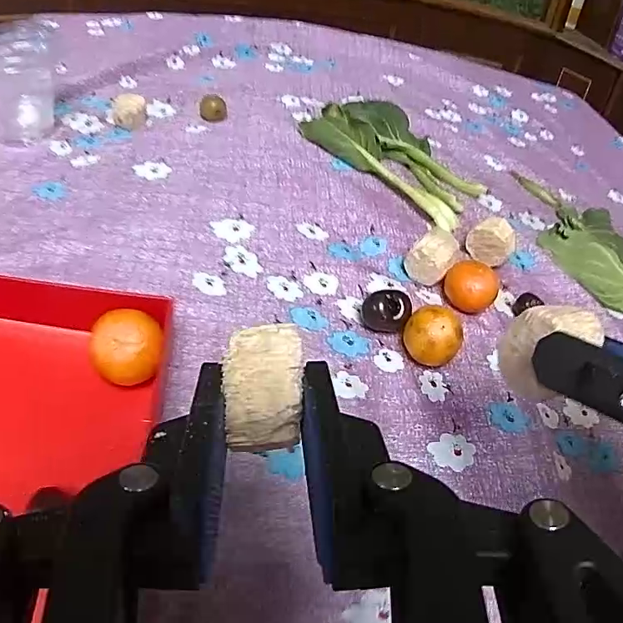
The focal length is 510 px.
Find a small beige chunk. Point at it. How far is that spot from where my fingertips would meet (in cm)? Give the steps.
Where the fingertips would meet: at (263, 376), depth ≈ 13.1 cm
Small beige chunk: at (263, 360), depth ≈ 11.6 cm
Forward = object depth - fingertip depth = 11.6 - 13.1 = -1.5 cm
Right of the fingertips ≈ 0.0 cm
Down from the fingertips ≈ -0.8 cm
Distance = sqrt(forward^2 + right^2 + down^2) = sqrt((-1.5)^2 + 0.0^2 + (-0.8)^2) = 1.7 cm
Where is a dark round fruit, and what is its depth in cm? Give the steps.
Position in the image: (384, 312)
Opposite edges: (360, 311), (412, 311)
Size in the image = 412 - 360 = 52 px
Actual size ≈ 2.9 cm
Depth = focal length * actual size / size in the image = 510 * 2.9 / 52 = 28.4 cm
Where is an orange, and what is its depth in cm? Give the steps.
Position in the image: (124, 342)
Opposite edges: (126, 308), (126, 386)
Size in the image = 386 - 308 = 78 px
Actual size ≈ 3.6 cm
Depth = focal length * actual size / size in the image = 510 * 3.6 / 78 = 23.5 cm
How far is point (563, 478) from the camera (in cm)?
21.8
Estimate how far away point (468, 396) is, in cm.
25.6
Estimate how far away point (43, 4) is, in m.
1.151
